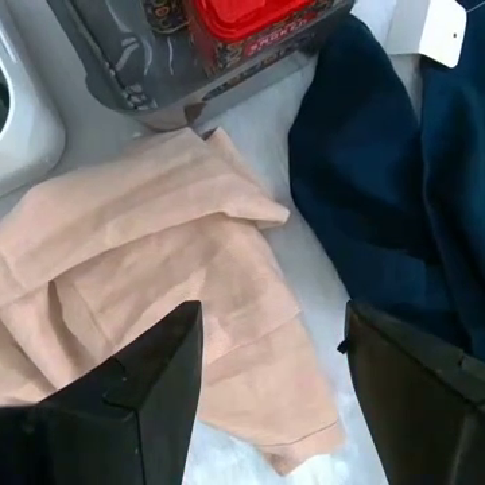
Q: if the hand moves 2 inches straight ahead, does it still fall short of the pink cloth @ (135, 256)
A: yes
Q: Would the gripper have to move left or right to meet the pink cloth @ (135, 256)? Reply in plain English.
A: Measured against the claw, the pink cloth @ (135, 256) lies left.
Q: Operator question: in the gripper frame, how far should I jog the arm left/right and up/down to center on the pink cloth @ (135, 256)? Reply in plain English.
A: The sideways and vertical offset from the gripper's axis to the pink cloth @ (135, 256) is 2.5 inches to the left and 1.2 inches down.
